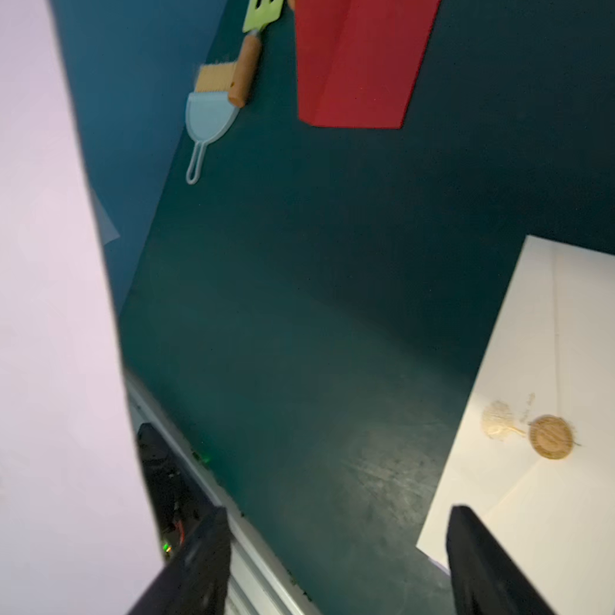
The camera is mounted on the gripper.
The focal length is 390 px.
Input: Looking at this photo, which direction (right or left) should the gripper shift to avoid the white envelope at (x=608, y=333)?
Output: left
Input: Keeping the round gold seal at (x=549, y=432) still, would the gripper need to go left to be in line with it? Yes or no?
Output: no
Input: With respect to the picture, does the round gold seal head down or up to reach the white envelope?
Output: up
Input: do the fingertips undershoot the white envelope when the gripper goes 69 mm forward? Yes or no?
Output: yes
